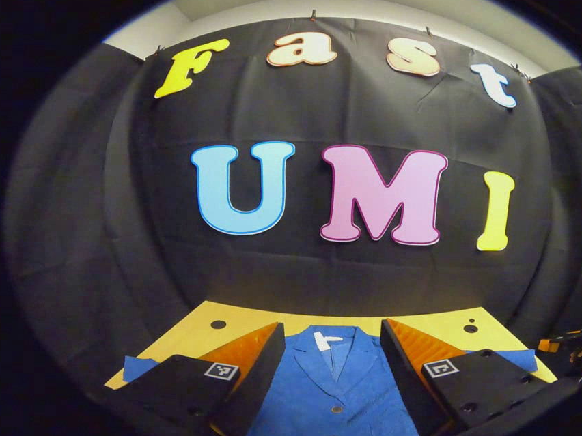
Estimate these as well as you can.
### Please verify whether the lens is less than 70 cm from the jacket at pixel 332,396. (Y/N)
Y.

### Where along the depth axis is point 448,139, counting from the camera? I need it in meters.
0.49 m.

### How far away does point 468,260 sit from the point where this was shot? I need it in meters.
0.53 m.

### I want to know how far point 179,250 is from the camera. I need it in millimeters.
757 mm.

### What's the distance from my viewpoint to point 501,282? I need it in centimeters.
50 cm.

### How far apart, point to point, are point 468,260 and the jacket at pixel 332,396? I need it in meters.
0.62 m.

